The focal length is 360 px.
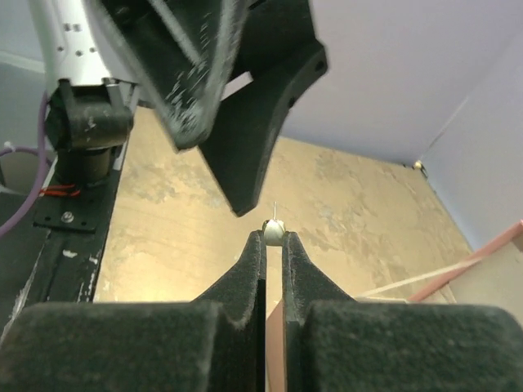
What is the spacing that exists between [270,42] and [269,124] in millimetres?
51

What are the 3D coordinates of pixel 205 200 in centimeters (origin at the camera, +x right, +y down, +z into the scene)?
(-8.9, 0.6, 57.5)

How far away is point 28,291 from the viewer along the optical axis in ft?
1.26

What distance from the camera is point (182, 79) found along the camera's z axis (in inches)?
5.31

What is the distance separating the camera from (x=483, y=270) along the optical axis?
0.39 m

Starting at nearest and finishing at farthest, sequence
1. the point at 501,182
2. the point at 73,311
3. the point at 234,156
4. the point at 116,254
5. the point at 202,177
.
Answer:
the point at 73,311
the point at 234,156
the point at 116,254
the point at 202,177
the point at 501,182

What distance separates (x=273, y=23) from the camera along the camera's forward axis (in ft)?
0.66

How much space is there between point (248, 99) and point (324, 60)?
59 millimetres

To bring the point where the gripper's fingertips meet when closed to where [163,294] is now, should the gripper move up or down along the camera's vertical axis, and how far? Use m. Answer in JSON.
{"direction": "down", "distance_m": 0.102}

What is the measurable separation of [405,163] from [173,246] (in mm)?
728

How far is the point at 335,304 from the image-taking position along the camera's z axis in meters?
0.03

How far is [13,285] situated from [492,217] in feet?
2.76

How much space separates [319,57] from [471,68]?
0.76 metres

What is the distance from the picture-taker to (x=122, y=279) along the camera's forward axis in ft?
1.42

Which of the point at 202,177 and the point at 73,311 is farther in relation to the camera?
the point at 202,177

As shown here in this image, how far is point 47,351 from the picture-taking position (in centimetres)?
3.2

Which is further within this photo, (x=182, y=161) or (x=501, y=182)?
(x=501, y=182)

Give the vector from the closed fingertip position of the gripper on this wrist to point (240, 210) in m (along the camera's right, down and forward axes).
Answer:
(-0.016, -0.010, 0.031)

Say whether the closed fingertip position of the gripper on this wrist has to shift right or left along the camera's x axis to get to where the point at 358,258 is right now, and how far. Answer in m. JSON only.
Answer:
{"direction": "right", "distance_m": 0.159}

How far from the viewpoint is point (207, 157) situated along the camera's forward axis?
7.86 inches

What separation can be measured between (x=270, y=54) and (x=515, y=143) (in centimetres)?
72.9

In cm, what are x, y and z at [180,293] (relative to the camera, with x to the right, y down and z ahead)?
(-10.1, 12.0, 44.4)

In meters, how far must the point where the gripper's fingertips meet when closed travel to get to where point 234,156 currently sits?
0.06

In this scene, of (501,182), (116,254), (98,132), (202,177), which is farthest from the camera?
(501,182)

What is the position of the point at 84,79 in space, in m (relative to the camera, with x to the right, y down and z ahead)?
(-0.202, -0.133, 0.415)

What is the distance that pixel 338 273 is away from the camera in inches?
21.89
